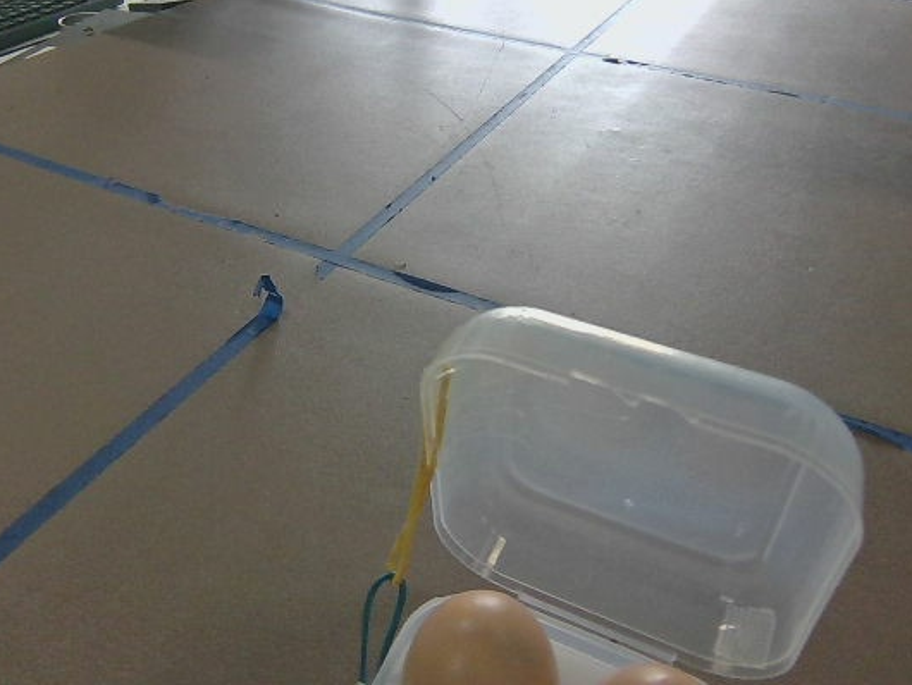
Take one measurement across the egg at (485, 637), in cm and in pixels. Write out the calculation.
Actual size ≈ 3.4 cm
Edge pixels: (415, 637), (546, 637)
Size in the image = 546 - 415 = 131 px
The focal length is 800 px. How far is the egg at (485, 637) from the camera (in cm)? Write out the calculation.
Distance from the camera = focal length · actual size / size in the image = 800 · 3.4 / 131 = 20.8 cm
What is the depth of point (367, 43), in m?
0.753
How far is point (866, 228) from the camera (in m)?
0.503
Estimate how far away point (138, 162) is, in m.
0.539
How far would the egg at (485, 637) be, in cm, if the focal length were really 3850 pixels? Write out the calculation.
Distance from the camera = focal length · actual size / size in the image = 3850 · 3.4 / 131 = 99.9 cm
